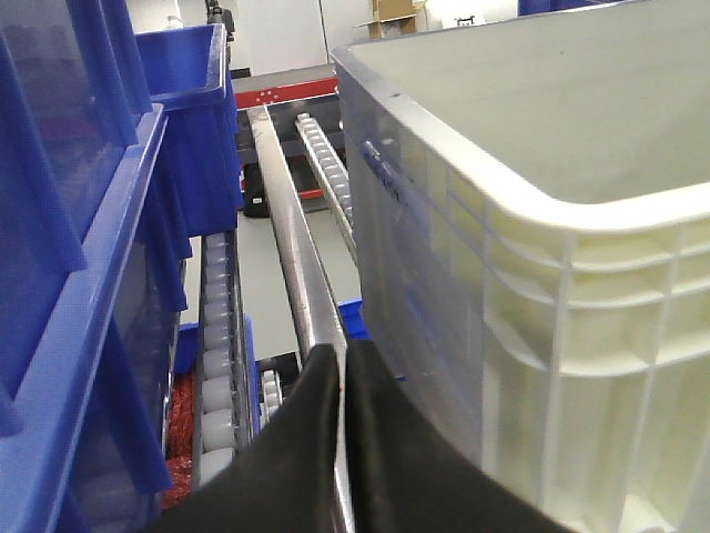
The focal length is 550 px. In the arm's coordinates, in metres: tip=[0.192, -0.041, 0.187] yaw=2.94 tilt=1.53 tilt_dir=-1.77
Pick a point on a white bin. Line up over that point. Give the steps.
White bin: at (533, 289)
Spot straight below the gripper: (361, 518)
Error right in the image ~ 0.057 m
Error up in the image ~ 0.042 m
Image right, in the arm's axes = (cos(yaw), sin(yaw)) = (cos(2.94), sin(2.94)) = (-0.980, 0.200)
Image up, in the arm's axes = (-sin(yaw), cos(yaw)) = (-0.200, -0.980)
Move = error right * image right + error up * image up = 0.057 * (-0.980, 0.200) + 0.042 * (-0.200, -0.980) = (-0.064, -0.030) m
New position = tip + move = (0.192, -0.041) + (-0.064, -0.030) = (0.128, -0.071) m
Distance to move = sqrt((-0.064)**2 + (-0.030)**2) = 0.071 m
Lined up before moving (within 0.02 m)? 0.071 >= 0.02, so no
